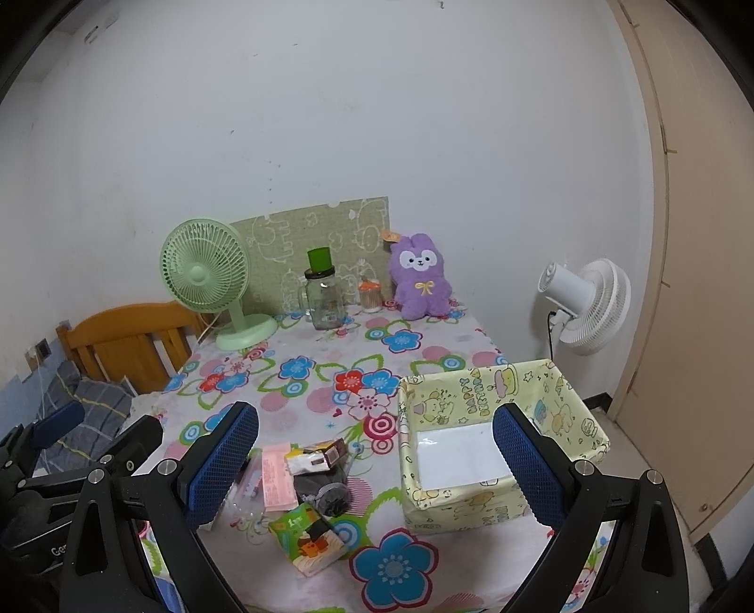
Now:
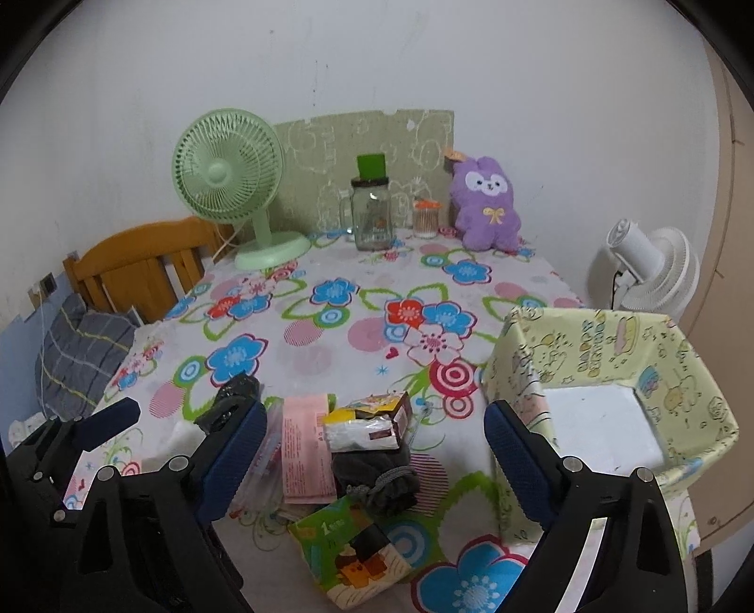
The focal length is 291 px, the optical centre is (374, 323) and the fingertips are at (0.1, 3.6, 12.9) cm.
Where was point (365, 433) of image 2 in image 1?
[309, 462]
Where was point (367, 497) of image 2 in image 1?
[315, 502]
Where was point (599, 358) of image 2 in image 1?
[485, 401]
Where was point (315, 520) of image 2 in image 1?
[284, 518]
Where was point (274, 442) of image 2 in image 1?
[258, 475]
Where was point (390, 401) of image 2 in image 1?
[327, 443]
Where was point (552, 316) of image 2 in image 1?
[431, 379]
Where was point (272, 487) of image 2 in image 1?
[257, 503]
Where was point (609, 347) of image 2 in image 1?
[491, 393]
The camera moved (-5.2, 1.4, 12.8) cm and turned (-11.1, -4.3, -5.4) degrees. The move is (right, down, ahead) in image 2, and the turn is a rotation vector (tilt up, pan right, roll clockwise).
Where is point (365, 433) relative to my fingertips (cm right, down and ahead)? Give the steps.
Match in image 1: (309, 462)
Lens distortion: too large to triangulate
Estimated depth ≈ 17.2 cm
Right of the camera ≈ -0.6 cm
Down from the camera ≈ 6.9 cm
From the fingertips = (right, down, depth) - fingertips = (-0.6, 6.9, 17.2) - (0.1, 3.6, 12.9) = (-0.7, 3.3, 4.3) cm
Between the fingers? no
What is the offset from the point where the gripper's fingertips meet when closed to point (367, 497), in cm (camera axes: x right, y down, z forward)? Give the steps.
Match in image 1: (315, 502)
Lens distortion: too large to triangulate
Estimated depth ≈ 16.8 cm
Right of the camera ≈ -0.5 cm
Down from the camera ≈ 11.5 cm
From the fingertips = (right, down, depth) - fingertips = (-0.5, 11.5, 16.8) - (0.1, 3.6, 12.9) = (-0.6, 7.9, 3.9) cm
Between the fingers? no
